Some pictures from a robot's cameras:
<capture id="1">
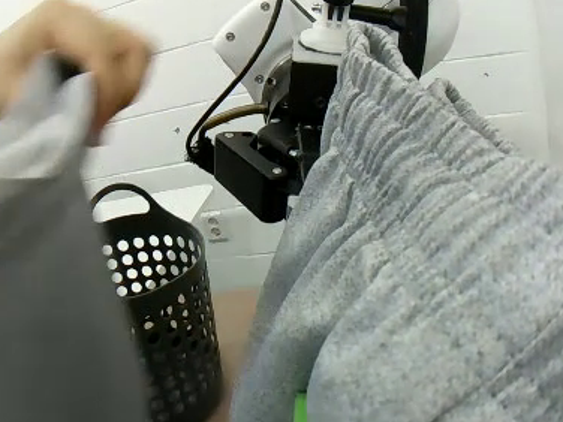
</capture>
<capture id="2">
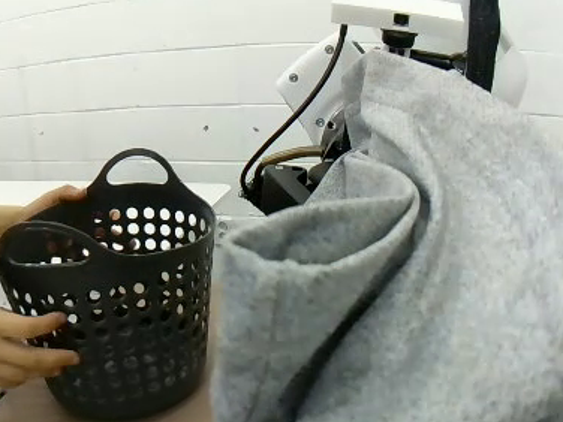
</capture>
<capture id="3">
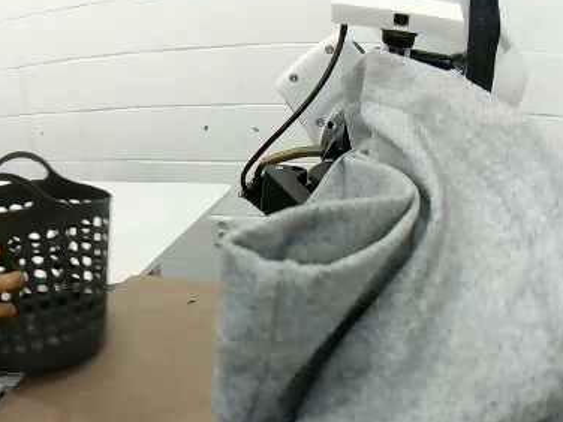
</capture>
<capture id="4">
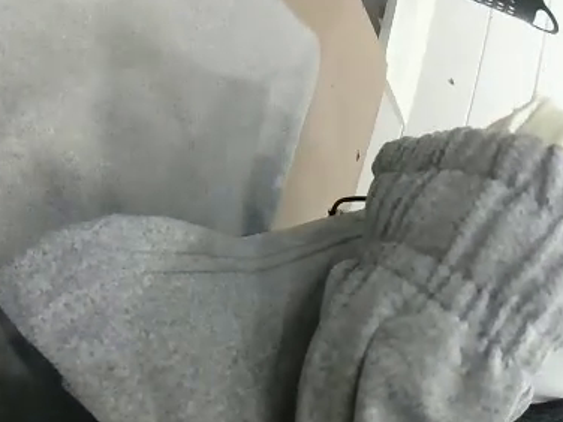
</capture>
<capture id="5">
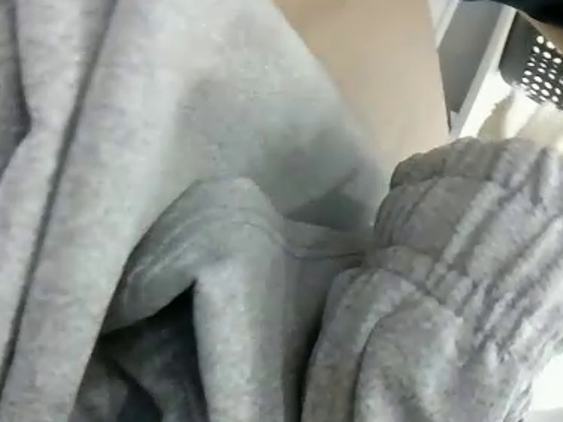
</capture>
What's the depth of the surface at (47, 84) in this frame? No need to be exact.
About 6 centimetres
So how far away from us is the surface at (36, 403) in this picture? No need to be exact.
About 6 centimetres
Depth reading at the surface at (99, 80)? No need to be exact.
About 7 centimetres
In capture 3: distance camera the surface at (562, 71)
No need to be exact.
About 146 centimetres
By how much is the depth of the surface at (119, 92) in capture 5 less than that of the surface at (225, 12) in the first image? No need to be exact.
152 centimetres
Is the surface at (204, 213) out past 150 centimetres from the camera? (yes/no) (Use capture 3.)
No
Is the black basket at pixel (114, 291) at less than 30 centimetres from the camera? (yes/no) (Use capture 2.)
No
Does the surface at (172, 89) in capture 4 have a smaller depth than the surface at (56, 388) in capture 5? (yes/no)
No
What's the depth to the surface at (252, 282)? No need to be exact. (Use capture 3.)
About 8 centimetres
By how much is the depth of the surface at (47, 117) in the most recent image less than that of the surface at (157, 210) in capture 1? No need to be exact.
62 centimetres
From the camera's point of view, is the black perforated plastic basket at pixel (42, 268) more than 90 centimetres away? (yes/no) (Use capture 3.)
No
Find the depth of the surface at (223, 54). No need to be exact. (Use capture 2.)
About 165 centimetres
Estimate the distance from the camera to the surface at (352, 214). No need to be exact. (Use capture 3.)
About 9 centimetres
